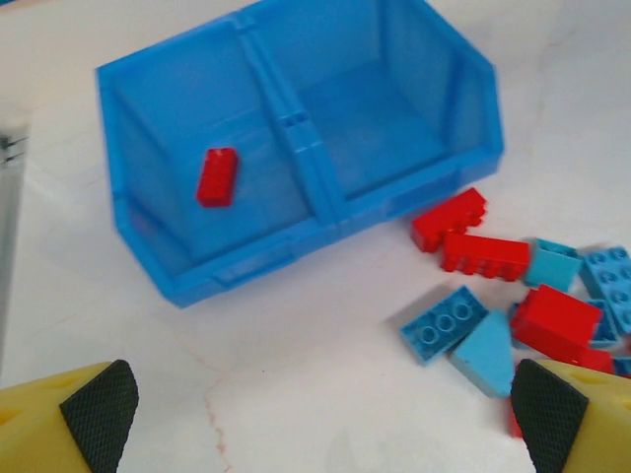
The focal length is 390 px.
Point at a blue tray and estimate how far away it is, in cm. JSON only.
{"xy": [353, 105], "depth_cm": 44.2}
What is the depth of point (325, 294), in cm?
34.4
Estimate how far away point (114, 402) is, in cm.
8.6
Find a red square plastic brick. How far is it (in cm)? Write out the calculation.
Position in the image: (215, 189)
Edges: (202, 174), (235, 180)
Apparent size = √((235 − 202)² + (180 − 174)²) = 34 px
Real size ≈ 3.5 cm
Depth = focal length × real size ÷ apparent size = 390 × 3.5 ÷ 34 = 40.1 cm
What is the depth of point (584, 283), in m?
0.305
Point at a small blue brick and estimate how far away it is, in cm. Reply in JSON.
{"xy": [555, 263], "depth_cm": 29.4}
